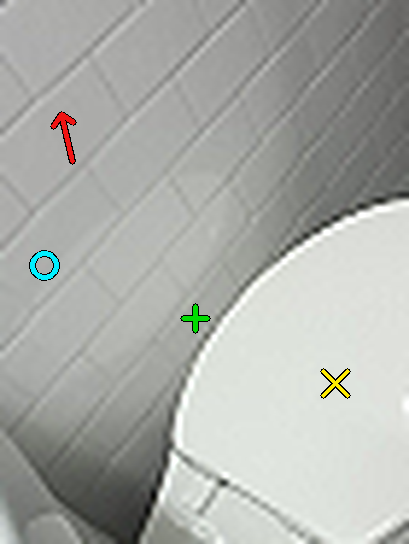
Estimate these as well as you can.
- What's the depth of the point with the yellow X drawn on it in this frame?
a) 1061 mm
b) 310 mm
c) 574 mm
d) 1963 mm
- c) 574 mm
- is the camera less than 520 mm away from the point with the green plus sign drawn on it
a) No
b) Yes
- a) No
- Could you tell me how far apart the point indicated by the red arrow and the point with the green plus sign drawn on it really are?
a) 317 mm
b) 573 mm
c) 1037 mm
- a) 317 mm
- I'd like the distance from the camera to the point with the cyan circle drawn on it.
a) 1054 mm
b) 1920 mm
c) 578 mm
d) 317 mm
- c) 578 mm
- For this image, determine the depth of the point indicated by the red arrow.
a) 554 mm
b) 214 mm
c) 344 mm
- a) 554 mm
